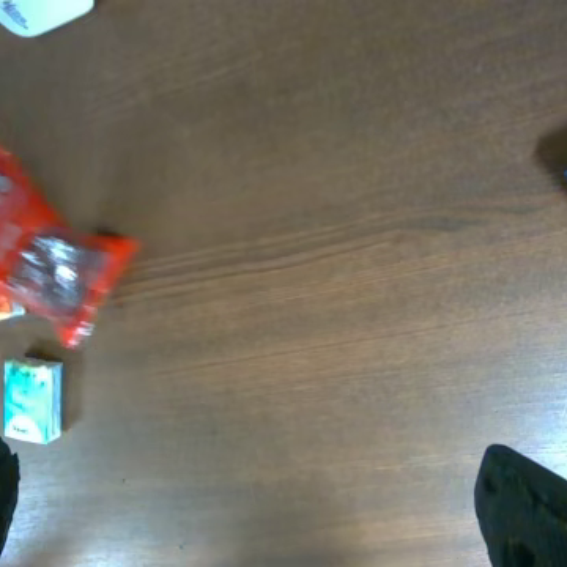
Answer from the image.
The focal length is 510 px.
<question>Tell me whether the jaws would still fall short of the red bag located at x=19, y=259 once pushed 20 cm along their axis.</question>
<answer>yep</answer>
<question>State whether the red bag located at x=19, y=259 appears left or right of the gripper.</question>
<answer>Left!</answer>
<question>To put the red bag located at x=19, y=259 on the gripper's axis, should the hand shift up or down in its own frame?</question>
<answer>Down</answer>
